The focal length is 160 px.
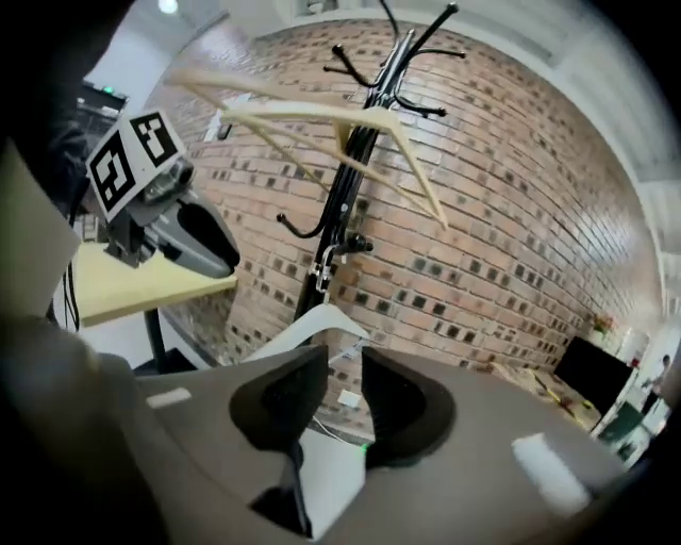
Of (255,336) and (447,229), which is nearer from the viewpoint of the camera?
(447,229)

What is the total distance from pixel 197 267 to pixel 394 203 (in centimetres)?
51.1

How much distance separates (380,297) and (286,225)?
0.369 metres

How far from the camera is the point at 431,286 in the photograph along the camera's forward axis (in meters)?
0.488

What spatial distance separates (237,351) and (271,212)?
748mm

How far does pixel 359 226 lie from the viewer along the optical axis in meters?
0.516

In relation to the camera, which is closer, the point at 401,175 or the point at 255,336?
the point at 401,175

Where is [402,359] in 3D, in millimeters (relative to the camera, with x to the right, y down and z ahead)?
(34, 51, 82)

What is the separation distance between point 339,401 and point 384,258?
0.669 m

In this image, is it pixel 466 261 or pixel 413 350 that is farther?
pixel 413 350

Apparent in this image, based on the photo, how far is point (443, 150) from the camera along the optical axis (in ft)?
1.364

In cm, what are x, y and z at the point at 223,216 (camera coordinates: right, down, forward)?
(-56.1, -24.8, 63.9)

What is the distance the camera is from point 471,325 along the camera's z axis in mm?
469

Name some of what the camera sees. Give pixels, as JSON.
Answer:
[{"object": "white hanger", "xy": [310, 329]}]

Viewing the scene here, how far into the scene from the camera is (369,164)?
47.9cm

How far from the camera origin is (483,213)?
1.366 feet

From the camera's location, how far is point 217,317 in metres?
0.733

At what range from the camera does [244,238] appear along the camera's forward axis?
24.57 inches
